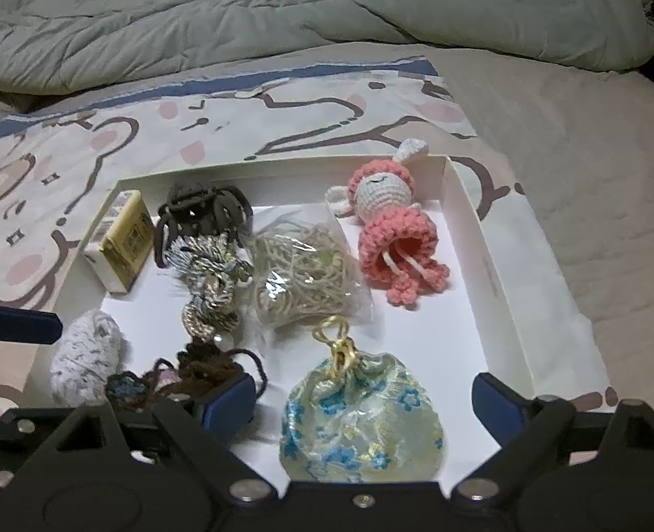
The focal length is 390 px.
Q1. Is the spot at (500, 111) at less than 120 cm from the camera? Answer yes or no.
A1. Yes.

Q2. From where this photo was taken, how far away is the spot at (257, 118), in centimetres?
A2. 46.2 cm.

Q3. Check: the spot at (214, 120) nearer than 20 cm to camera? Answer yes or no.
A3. No.

